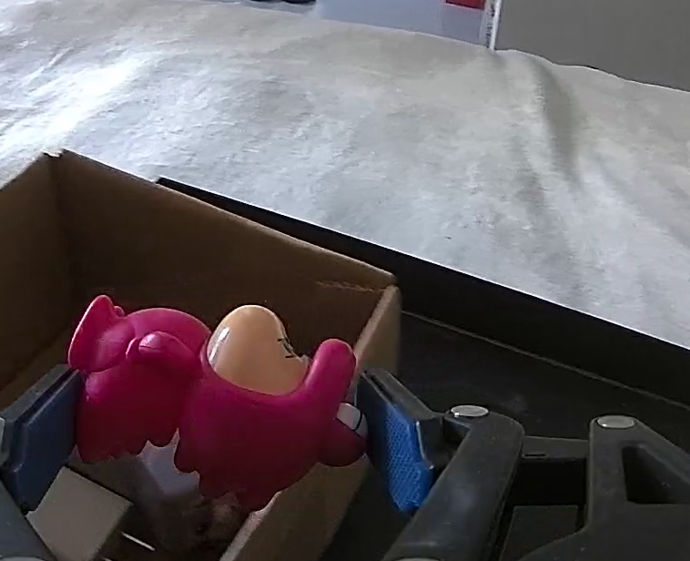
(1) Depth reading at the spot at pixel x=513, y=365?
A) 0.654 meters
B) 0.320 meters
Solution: B
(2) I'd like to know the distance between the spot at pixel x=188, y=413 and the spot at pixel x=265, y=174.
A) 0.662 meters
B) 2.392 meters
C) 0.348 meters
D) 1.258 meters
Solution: C
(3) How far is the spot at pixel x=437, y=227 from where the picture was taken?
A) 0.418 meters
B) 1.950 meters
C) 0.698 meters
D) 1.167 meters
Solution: A
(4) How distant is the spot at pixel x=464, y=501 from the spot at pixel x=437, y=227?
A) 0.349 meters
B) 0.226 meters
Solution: A
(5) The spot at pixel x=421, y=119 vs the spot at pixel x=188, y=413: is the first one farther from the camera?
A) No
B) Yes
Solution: B
